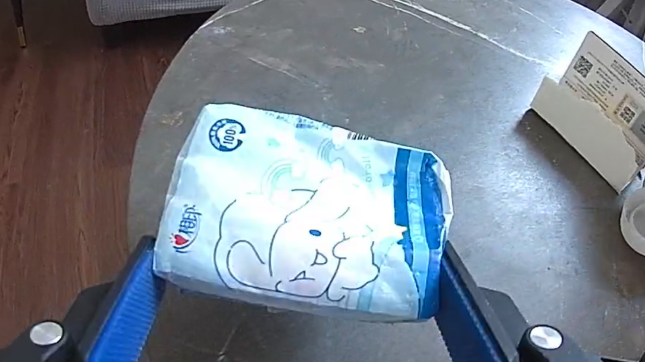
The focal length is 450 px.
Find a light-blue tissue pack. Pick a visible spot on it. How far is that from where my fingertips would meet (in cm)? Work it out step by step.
Where the fingertips would meet: at (293, 246), depth ≈ 13.1 cm
Light-blue tissue pack: at (283, 211), depth ≈ 10.9 cm
Ahead = object depth − fingertip depth = 10.9 − 13.1 = -2.2 cm
Right of the fingertips ≈ -0.2 cm
Down from the fingertips ≈ -1.5 cm
Distance = √(ahead² + right² + down²) = √((-2.2)² + (-0.2)² + (-1.5)²) = 2.7 cm
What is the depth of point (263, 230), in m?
0.106
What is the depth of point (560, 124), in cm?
21.6
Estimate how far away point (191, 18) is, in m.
1.221
